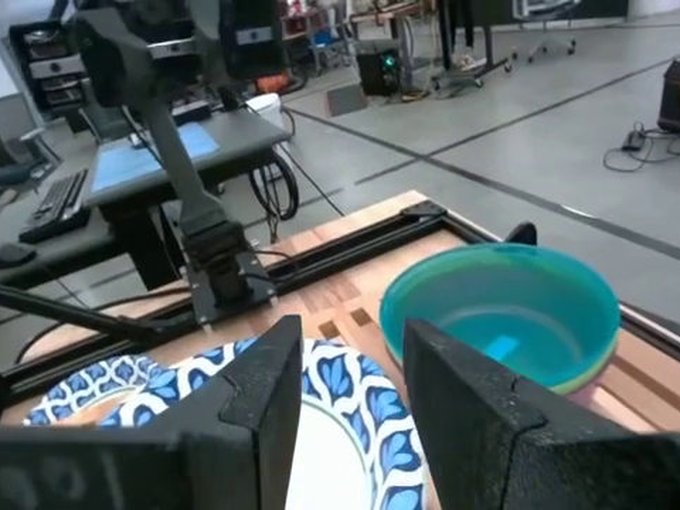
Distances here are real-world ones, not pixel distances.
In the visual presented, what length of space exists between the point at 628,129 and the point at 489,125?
3.011 ft

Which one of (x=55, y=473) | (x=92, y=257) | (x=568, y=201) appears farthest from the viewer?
(x=568, y=201)

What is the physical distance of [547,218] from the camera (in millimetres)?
2305

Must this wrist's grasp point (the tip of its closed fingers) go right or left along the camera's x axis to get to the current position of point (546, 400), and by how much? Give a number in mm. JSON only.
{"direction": "right", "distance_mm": 26}

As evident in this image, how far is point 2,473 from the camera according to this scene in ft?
0.110

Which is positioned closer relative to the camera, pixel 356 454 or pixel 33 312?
pixel 356 454

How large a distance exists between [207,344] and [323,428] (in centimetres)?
42.4

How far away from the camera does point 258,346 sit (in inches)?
3.40

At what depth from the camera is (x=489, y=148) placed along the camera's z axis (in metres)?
3.206

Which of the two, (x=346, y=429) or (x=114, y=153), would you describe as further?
(x=114, y=153)

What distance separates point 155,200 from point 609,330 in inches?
34.38

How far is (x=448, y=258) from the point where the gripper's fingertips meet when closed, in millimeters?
200

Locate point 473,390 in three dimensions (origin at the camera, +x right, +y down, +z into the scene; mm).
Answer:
(20, 20, 70)

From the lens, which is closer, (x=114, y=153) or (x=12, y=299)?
(x=12, y=299)

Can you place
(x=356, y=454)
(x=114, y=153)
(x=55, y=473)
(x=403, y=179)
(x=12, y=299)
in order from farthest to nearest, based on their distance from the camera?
(x=403, y=179) → (x=114, y=153) → (x=12, y=299) → (x=356, y=454) → (x=55, y=473)

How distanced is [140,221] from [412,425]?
0.853m

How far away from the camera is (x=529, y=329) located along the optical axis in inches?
11.29

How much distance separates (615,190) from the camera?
2.406 m

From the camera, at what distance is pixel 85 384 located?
574 millimetres

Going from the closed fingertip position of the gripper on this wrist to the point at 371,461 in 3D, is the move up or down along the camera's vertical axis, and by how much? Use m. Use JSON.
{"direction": "down", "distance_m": 0.080}

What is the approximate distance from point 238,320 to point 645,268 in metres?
1.790

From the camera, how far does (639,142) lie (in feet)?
9.194

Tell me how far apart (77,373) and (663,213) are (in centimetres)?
241.5

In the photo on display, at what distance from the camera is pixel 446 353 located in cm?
8.5

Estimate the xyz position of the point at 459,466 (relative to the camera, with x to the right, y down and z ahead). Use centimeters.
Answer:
(2.0, 3.5, 7.7)

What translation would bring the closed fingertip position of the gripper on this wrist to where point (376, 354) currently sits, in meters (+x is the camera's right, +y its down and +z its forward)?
(0.021, 0.051, 0.214)

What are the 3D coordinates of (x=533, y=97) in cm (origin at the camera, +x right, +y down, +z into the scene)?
(160.5, -131.8, 393.3)
